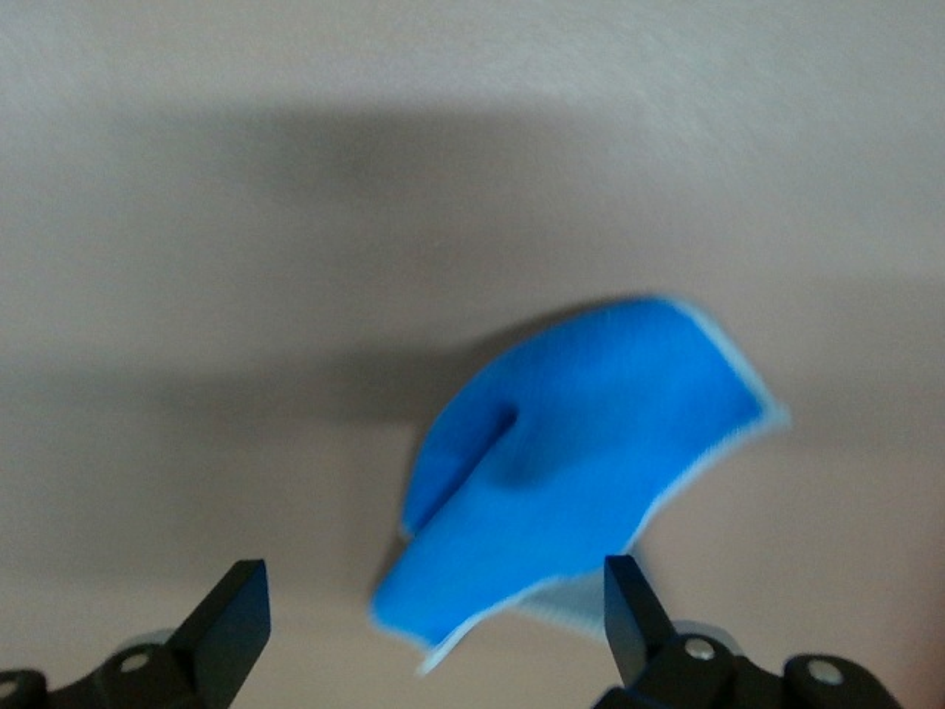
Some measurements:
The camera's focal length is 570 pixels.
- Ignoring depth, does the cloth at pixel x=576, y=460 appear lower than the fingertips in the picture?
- no
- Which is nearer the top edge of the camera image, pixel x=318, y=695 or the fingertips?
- the fingertips
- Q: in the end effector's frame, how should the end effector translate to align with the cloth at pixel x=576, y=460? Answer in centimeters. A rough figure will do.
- right 5 cm / up 1 cm
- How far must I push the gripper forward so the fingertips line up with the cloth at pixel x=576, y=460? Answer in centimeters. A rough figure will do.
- 7 cm
